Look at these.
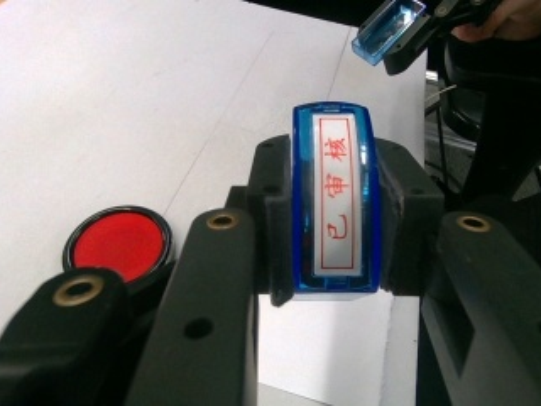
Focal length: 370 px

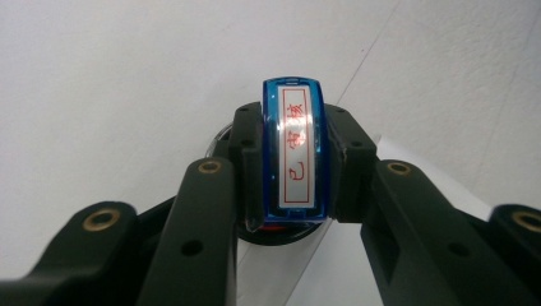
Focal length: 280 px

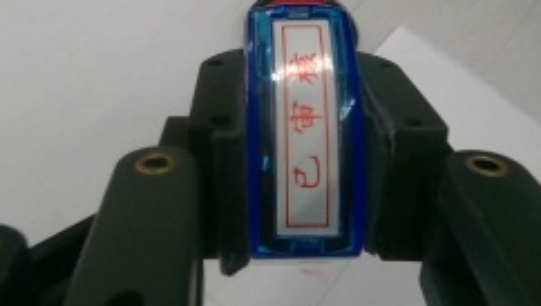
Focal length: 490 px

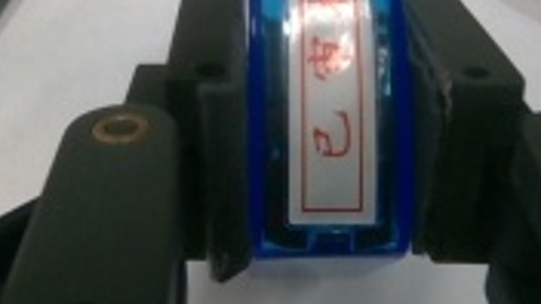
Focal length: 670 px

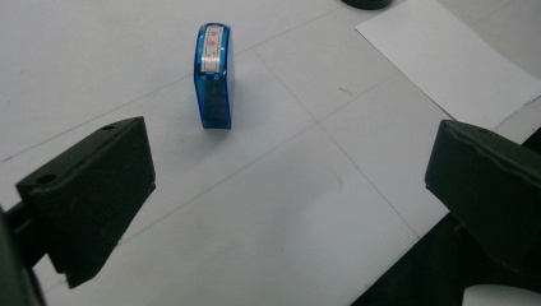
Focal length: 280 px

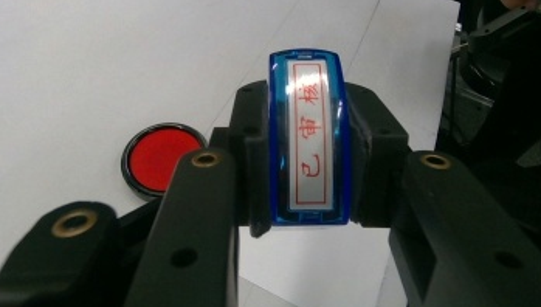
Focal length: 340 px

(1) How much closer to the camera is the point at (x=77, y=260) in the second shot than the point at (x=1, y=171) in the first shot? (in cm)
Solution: 25.2 cm
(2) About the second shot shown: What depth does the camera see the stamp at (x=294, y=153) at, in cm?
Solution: roughly 9.8 cm
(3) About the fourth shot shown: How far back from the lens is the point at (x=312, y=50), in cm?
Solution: roughly 9.3 cm
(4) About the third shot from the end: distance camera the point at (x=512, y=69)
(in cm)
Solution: roughly 8.6 cm
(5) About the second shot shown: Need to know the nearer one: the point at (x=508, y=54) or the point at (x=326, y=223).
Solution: the point at (x=326, y=223)
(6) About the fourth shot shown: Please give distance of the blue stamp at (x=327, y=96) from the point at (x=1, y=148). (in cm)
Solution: roughly 6.9 cm
